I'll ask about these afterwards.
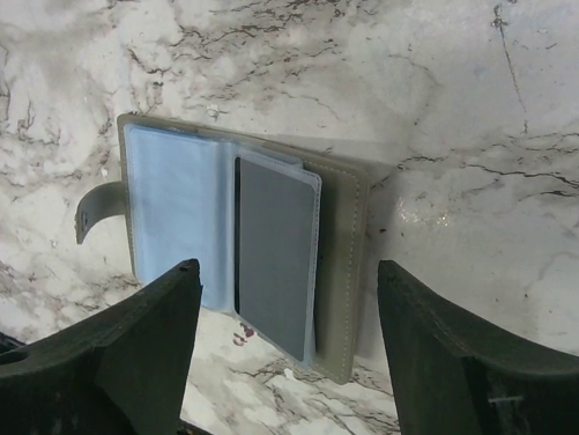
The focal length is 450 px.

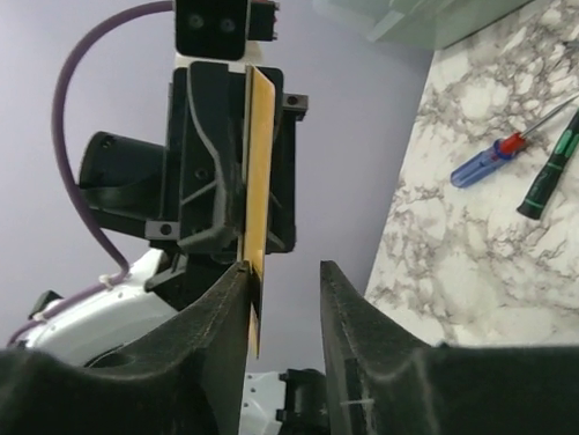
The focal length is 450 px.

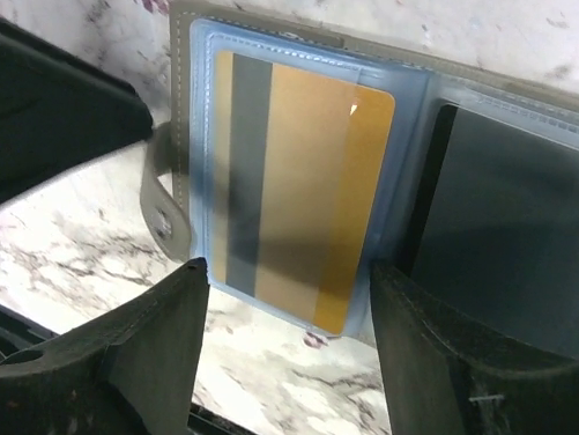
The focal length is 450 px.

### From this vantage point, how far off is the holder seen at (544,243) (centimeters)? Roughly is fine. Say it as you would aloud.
Twelve centimetres.

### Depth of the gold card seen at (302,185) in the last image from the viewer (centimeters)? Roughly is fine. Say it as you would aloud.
Fourteen centimetres.

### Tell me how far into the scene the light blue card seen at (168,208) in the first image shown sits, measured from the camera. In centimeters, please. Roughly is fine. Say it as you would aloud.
Twenty-five centimetres.

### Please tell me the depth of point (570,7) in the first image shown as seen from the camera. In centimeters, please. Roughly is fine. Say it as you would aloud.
Fourteen centimetres.

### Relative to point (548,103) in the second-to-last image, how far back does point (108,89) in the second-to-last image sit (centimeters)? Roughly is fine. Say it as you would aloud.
Thirty-two centimetres.

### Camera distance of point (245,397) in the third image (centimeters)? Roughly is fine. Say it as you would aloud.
Twenty-three centimetres.

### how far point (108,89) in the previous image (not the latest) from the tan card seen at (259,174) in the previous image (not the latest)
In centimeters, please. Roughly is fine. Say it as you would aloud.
Sixty-nine centimetres.

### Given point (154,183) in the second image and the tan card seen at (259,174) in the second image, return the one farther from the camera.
Point (154,183) in the second image.

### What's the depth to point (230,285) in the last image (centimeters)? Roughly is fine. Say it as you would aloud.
Seventeen centimetres.

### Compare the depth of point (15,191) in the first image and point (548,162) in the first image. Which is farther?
Point (15,191) in the first image.

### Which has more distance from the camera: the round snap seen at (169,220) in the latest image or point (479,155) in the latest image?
The round snap seen at (169,220) in the latest image.

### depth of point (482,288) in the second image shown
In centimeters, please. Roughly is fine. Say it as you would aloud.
Forty-five centimetres.

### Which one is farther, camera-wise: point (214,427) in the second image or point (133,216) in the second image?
Point (133,216) in the second image.

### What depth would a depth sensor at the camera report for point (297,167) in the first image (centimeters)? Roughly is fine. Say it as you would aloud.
Nineteen centimetres.

